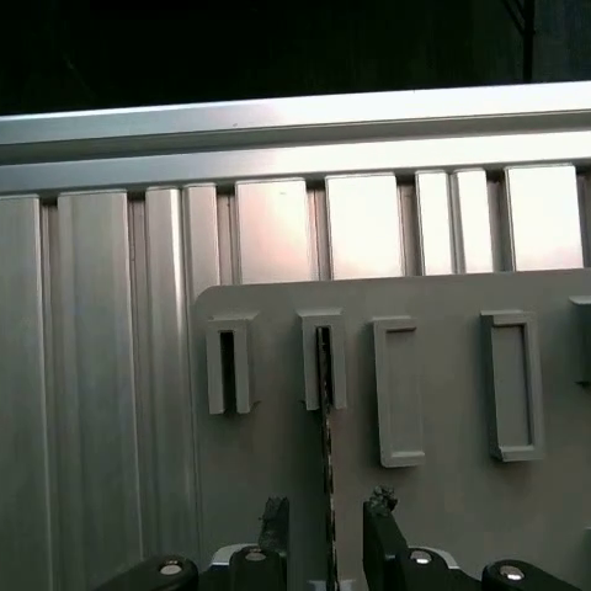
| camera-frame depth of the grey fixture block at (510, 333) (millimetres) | 196 |
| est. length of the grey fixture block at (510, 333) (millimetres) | 59 |
